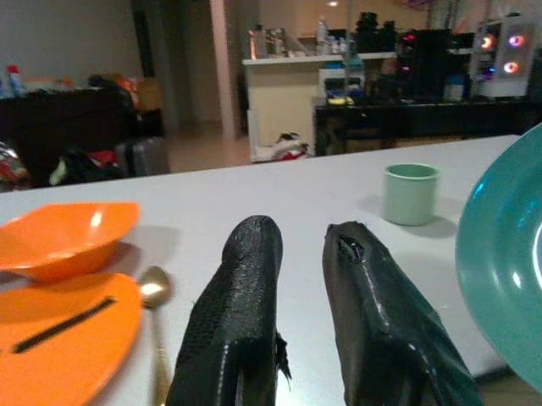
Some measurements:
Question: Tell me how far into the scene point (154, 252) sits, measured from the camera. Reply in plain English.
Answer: By my estimate, point (154, 252) is 0.476 m from the camera.

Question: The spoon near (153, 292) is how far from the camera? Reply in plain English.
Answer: Measured from the camera, the spoon near (153, 292) is 0.367 m away.

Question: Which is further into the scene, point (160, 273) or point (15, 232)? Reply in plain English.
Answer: Between point (160, 273) and point (15, 232), the one lying at greater depth is point (15, 232).

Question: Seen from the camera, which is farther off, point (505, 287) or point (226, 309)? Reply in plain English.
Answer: Of point (505, 287) and point (226, 309), the one with the larger depth is point (505, 287).

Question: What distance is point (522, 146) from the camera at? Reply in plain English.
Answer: Point (522, 146) appears at a camera distance of 0.277 m.

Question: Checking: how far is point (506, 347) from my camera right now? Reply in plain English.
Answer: Point (506, 347) has a depth from the camera of 0.239 m.

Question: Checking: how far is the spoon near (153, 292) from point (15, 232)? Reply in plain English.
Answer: A straight line from the spoon near (153, 292) to point (15, 232) would be 0.235 m long.

